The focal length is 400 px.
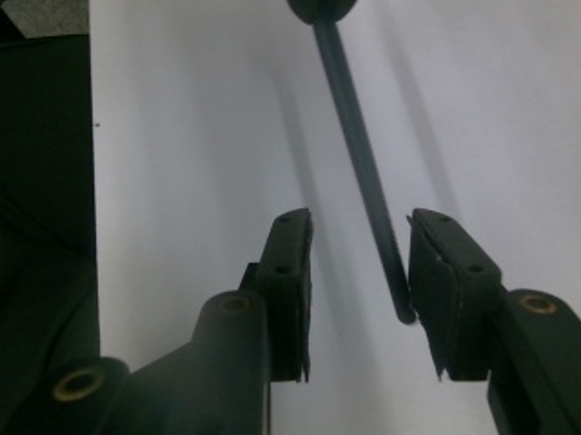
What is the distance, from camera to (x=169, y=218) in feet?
0.612

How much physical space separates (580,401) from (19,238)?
33.7 cm

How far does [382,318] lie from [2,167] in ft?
0.969

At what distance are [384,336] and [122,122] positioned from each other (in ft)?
0.524

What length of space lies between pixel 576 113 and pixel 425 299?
0.153 meters

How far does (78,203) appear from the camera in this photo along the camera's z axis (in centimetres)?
30.9

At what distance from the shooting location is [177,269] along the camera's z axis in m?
0.181

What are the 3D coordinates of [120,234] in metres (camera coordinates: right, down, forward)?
(-0.077, 0.008, 0.187)

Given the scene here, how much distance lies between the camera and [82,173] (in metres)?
0.311

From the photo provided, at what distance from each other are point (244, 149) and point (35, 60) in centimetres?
25.4

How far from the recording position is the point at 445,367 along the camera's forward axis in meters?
0.077

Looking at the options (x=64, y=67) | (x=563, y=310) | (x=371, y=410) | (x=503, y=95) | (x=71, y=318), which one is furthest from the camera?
(x=64, y=67)

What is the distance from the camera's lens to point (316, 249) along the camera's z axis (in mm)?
175

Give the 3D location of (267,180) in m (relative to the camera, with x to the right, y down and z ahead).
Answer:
(-0.010, -0.017, 0.185)

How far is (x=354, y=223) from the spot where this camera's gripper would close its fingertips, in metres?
0.066

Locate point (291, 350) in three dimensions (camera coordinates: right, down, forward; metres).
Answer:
(0.000, 0.027, 0.079)

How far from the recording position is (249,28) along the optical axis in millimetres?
203

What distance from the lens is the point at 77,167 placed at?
0.311m

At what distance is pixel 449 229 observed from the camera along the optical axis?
8.8cm

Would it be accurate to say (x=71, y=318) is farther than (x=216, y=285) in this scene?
Yes

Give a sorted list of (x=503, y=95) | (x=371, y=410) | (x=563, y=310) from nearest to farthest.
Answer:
(x=563, y=310), (x=371, y=410), (x=503, y=95)

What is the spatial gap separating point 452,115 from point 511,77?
36mm

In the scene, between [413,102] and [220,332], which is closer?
[220,332]

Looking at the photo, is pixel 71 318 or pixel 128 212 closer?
pixel 128 212

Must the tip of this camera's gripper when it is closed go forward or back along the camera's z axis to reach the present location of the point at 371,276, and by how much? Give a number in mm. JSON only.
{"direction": "forward", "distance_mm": 59}

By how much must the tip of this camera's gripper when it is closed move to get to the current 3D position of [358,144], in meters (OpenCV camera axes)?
(0.001, -0.028, 0.002)

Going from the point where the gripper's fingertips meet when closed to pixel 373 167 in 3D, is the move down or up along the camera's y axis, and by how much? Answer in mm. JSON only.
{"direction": "up", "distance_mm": 21}
